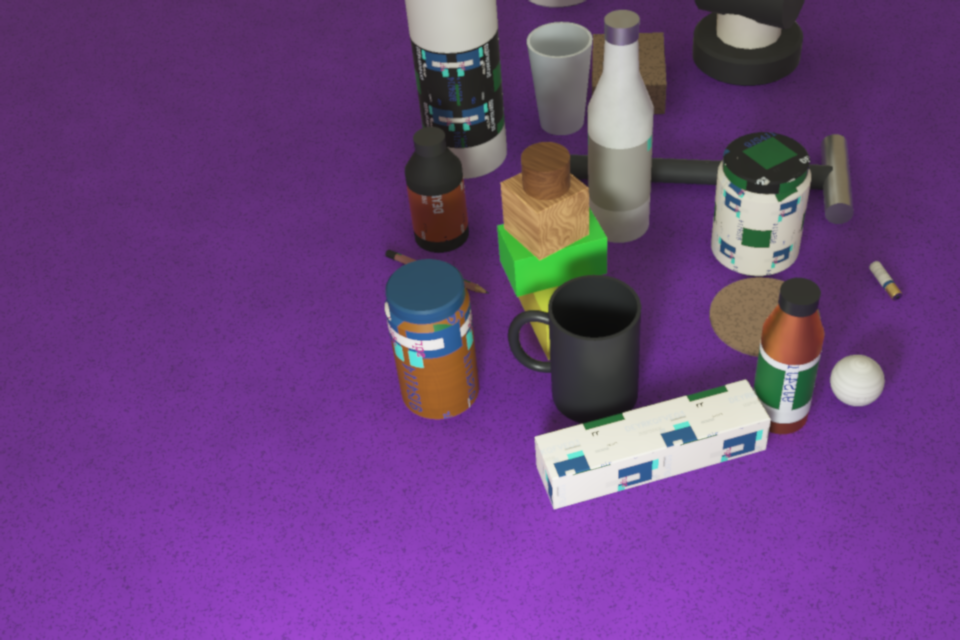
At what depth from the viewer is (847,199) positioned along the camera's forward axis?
1.108 m

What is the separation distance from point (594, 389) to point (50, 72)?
87.7 cm

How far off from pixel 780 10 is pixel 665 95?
0.485ft

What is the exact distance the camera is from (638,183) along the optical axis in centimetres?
107.8

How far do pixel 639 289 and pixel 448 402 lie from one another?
0.763ft

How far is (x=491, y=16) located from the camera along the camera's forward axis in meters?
1.103

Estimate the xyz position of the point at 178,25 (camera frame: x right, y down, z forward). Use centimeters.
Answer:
(-39.1, -38.2, 148.0)

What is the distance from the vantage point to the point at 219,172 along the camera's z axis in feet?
4.115

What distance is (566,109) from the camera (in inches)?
48.29

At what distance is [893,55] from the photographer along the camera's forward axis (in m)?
1.313

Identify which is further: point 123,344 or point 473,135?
point 473,135

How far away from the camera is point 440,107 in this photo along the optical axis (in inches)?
45.45

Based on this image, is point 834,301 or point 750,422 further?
point 834,301

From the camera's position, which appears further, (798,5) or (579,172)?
(798,5)

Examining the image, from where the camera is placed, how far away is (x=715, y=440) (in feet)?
2.977

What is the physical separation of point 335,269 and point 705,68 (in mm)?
497

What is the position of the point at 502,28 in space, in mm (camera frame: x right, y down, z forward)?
(28, -362, 1416)
